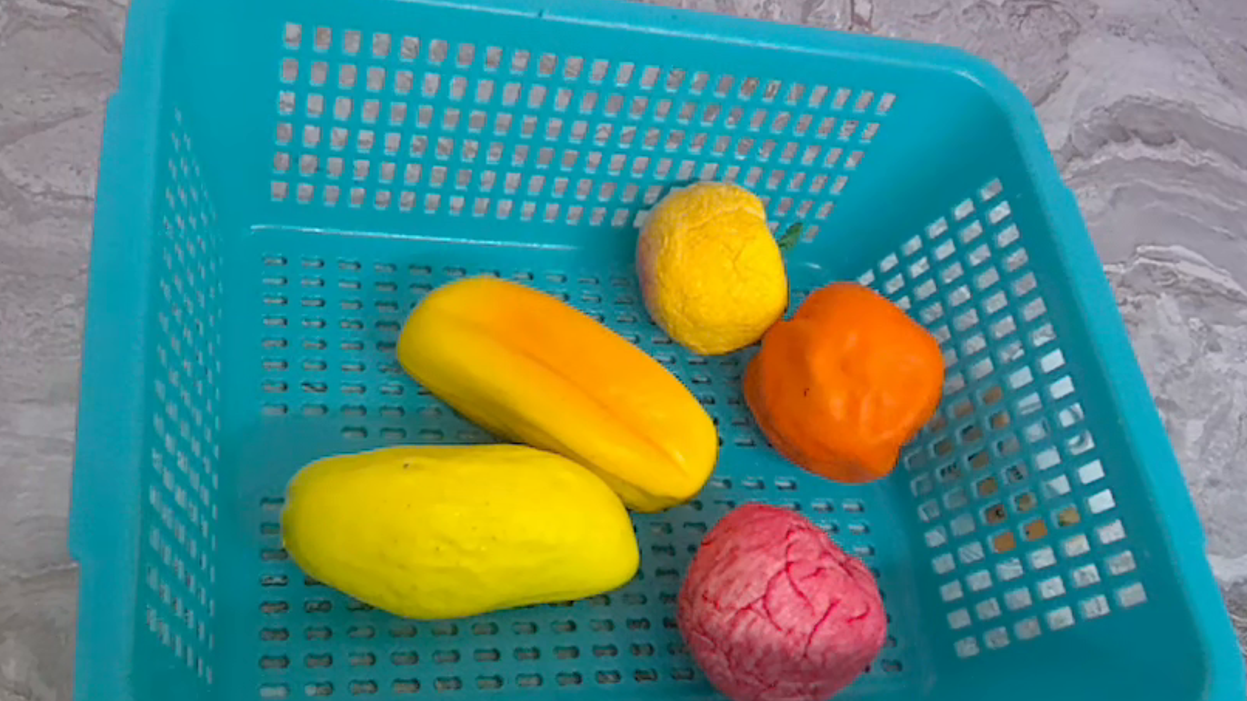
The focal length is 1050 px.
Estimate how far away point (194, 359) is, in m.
0.344
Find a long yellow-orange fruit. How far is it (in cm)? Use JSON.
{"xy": [506, 350], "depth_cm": 38.5}
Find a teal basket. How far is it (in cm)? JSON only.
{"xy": [372, 132], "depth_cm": 40.8}
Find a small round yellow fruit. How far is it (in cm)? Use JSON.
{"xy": [712, 273], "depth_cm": 41.2}
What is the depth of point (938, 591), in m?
0.423
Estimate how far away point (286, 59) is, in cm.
37.8
